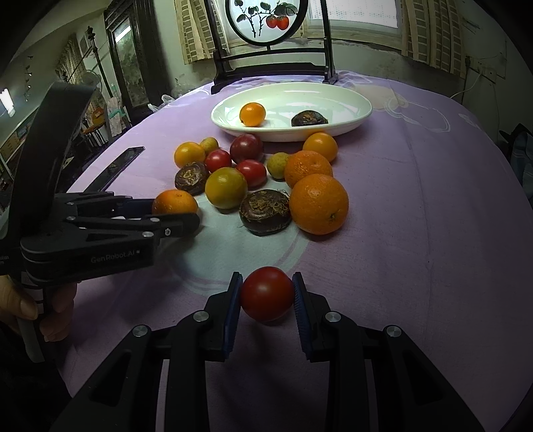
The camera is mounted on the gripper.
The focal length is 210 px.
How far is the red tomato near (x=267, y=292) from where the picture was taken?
0.100 m.
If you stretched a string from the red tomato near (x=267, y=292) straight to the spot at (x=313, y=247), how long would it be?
0.066 m.
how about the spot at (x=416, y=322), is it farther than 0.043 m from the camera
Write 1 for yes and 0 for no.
1
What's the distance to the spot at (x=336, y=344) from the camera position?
0.061 m.
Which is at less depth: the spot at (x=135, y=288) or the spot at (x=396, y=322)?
The spot at (x=396, y=322).
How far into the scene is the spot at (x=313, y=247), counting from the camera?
0.153 m.
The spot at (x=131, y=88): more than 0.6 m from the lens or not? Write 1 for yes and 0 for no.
1
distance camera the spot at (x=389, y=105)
0.302 m.
